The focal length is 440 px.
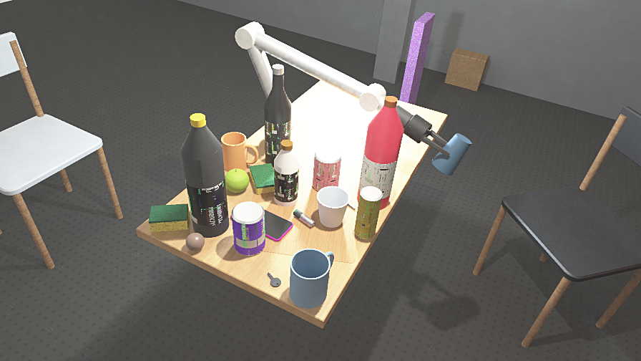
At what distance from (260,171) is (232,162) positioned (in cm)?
8.6

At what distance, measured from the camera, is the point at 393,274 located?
2.05 m

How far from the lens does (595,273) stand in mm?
1519

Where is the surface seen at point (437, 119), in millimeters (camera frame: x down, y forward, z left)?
(-221, 1585, -422)

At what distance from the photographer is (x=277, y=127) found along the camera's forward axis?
1212 millimetres

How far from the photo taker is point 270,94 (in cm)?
118.3

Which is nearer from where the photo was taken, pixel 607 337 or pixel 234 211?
pixel 234 211

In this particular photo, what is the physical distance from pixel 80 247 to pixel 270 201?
1.34 metres

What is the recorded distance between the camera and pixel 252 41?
121.0 centimetres

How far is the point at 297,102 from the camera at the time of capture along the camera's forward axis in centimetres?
161.4

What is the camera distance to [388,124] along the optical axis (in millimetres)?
1029

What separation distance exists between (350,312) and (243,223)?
1066 millimetres

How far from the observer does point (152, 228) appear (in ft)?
3.48

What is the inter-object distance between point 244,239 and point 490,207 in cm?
185.5

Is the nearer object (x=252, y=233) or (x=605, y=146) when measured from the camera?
(x=252, y=233)

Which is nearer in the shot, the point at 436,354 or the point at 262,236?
the point at 262,236

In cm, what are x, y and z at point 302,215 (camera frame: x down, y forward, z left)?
(8.9, 112.2, 4.7)
